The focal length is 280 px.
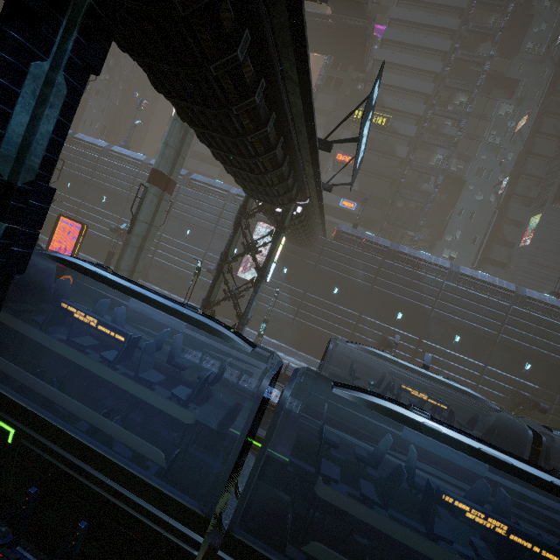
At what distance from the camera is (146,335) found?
58.0 feet

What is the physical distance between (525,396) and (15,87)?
33427 mm

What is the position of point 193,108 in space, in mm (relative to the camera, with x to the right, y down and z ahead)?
(-2334, -4656, 7582)

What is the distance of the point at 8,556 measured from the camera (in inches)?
170

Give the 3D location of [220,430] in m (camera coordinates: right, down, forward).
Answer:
(-1.26, 3.17, 5.88)

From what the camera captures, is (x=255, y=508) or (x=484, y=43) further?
(x=484, y=43)

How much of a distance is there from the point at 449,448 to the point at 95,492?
25.5 feet

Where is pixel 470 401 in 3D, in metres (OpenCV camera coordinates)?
(17.75, 11.30, 26.11)

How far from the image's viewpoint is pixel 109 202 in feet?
113

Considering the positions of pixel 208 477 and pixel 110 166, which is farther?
pixel 110 166

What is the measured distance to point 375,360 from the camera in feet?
88.2

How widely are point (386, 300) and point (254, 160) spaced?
2217cm

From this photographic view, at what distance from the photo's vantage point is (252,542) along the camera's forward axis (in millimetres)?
5016

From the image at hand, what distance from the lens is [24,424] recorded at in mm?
6035

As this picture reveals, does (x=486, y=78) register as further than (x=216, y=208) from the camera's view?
Yes

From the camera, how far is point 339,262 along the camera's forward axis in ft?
94.8

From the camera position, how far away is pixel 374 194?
1487 inches

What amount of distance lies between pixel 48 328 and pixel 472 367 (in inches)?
1225

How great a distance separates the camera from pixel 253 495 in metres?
7.01

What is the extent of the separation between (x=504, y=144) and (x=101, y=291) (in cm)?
5071

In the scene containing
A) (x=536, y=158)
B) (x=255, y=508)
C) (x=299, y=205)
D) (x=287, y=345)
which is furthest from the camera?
(x=536, y=158)

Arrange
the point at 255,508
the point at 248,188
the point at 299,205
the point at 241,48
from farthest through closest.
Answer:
the point at 299,205 > the point at 248,188 > the point at 255,508 > the point at 241,48

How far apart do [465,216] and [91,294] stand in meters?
44.2
